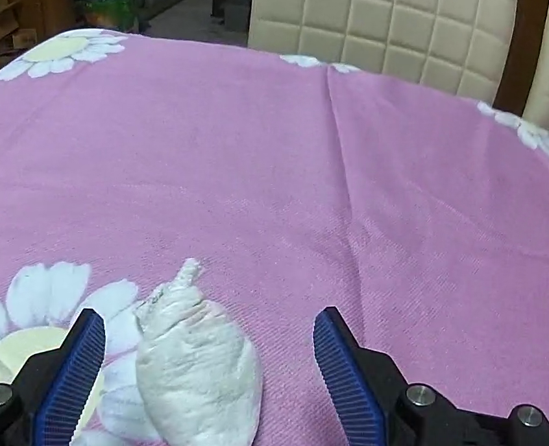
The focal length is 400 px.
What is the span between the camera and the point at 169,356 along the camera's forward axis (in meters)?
0.13

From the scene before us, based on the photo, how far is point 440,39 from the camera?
511 mm

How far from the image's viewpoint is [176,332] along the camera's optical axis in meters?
0.14

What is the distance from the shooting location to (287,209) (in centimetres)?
23.9

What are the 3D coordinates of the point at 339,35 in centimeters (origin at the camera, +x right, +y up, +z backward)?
(10.1, 26.5, -52.5)

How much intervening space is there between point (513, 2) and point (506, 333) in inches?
20.40

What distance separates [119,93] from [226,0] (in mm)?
2984

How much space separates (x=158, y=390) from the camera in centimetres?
12.6

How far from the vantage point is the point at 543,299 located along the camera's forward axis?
0.22m

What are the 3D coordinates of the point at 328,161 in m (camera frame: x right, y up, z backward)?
(0.039, 0.044, -0.282)

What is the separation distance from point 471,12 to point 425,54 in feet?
0.34

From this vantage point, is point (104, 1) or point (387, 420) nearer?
point (387, 420)

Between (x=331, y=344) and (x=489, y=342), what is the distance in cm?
13.9

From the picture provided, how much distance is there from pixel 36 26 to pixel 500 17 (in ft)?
7.17

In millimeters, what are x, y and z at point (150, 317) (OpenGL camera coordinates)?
(-47, -36, -145)

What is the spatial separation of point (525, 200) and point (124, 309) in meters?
0.32

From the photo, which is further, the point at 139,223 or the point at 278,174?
the point at 278,174

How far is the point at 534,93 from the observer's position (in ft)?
1.78

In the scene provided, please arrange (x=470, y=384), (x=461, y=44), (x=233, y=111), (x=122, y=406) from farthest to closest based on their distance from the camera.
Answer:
(x=461, y=44) → (x=233, y=111) → (x=470, y=384) → (x=122, y=406)

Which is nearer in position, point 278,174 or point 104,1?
point 278,174

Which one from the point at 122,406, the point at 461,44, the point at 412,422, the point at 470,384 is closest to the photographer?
the point at 412,422

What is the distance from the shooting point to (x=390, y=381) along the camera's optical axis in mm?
79

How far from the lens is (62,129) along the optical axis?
269 mm
